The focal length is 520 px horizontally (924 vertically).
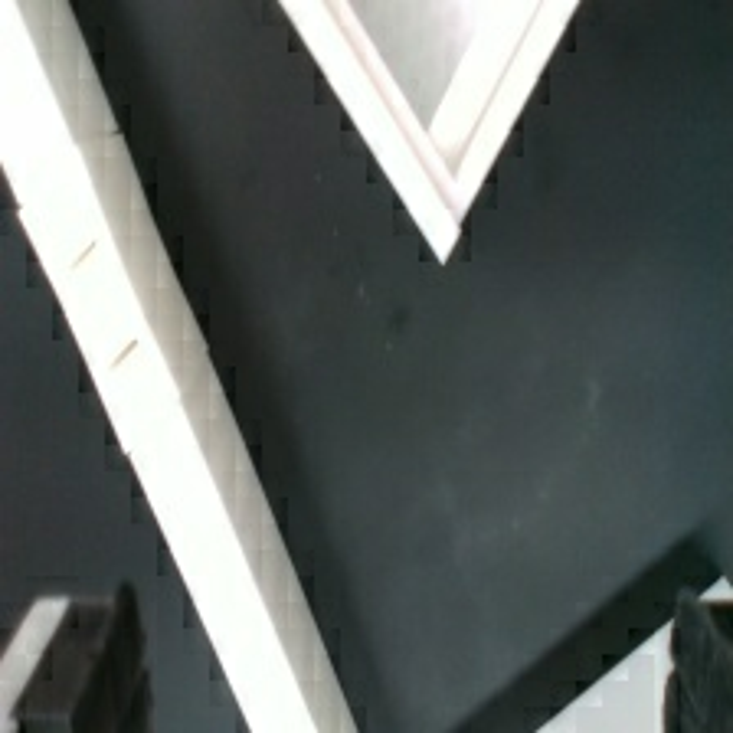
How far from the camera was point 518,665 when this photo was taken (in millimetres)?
214

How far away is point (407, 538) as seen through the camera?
0.203m

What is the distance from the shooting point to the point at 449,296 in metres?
0.186

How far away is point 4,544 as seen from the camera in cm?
19.9

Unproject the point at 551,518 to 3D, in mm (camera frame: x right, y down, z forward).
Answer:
(70, 35, 203)

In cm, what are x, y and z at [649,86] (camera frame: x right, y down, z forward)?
(9.4, -5.2, 17.6)

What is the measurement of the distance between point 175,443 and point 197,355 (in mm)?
24

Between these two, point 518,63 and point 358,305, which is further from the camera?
point 358,305

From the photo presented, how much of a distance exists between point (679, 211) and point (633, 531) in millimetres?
71

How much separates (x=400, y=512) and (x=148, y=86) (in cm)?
12.3

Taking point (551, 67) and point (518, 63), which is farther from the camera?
point (551, 67)

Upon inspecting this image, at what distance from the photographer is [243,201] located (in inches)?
7.02

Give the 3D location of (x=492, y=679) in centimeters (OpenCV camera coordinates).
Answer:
(5.0, 7.4, 21.5)

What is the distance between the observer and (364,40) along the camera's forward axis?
0.118 meters

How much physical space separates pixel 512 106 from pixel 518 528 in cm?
11.0

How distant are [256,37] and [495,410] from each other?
112mm

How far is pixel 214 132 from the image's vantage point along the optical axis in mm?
174

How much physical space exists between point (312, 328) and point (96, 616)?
0.118 m

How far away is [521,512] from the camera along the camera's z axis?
0.202 metres

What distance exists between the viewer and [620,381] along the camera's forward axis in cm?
19.4
